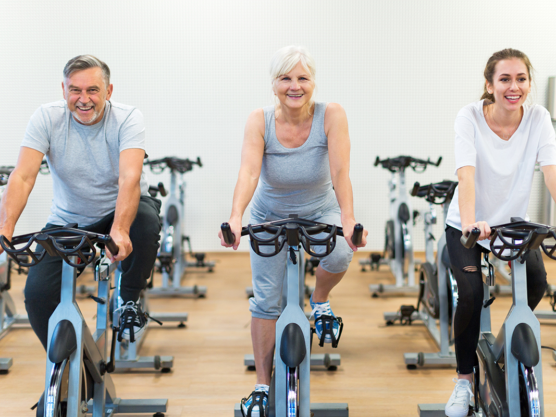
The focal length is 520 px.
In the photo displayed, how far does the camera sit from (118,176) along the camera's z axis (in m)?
2.19

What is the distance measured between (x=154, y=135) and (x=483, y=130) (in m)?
3.75

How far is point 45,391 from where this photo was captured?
1.72m

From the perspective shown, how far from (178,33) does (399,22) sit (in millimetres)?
2139

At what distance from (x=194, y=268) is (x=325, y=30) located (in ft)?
8.55

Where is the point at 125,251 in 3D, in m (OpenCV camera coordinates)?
(-0.54, 0.15, 1.87)

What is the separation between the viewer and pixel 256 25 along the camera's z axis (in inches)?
198

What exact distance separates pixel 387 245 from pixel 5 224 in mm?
3116

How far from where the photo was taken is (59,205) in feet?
7.31

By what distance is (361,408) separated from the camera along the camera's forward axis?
2359 mm

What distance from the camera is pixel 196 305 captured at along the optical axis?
3.88 meters

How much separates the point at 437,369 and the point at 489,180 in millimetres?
1240

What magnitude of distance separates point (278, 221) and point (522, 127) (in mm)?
1072

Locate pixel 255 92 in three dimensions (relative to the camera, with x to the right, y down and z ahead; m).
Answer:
(-0.22, -1.14, 5.11)

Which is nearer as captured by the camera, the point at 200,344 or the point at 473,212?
the point at 473,212

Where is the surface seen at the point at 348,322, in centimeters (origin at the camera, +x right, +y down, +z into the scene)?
(48, 77, 349)

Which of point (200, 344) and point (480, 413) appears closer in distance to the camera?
point (480, 413)

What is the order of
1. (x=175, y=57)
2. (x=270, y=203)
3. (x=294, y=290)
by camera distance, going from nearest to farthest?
1. (x=294, y=290)
2. (x=270, y=203)
3. (x=175, y=57)

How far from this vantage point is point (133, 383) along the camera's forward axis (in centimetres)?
264

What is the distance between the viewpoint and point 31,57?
4992 mm

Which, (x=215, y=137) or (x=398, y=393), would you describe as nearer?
(x=398, y=393)

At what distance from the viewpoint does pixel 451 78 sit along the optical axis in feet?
16.6

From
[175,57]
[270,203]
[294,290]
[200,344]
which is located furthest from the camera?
[175,57]
